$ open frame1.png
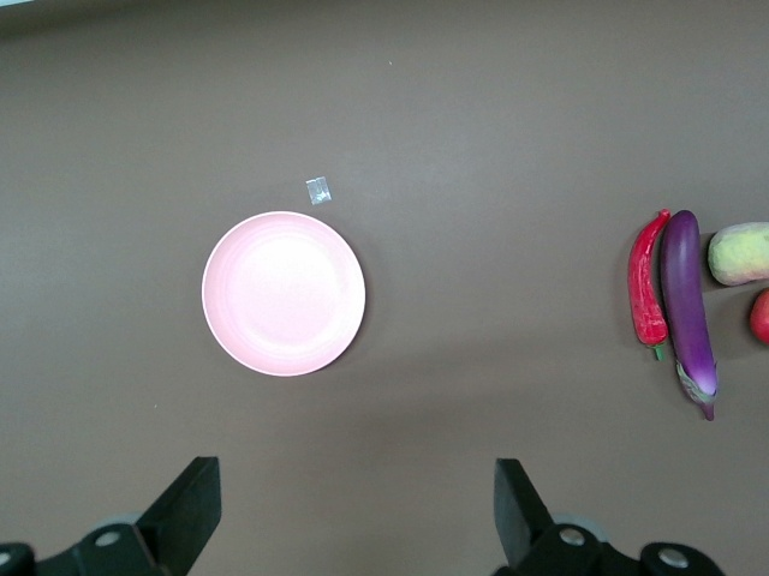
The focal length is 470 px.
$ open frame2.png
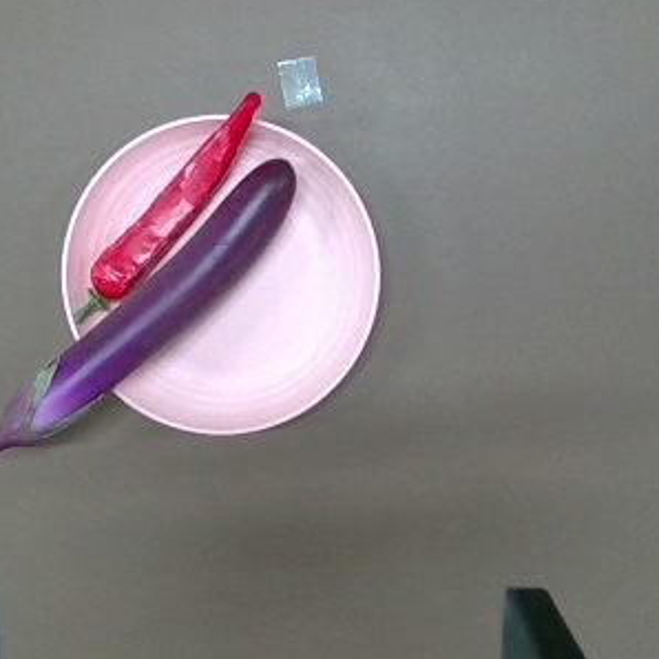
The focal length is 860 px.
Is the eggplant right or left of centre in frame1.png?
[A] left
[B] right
B
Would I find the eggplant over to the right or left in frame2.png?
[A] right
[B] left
B
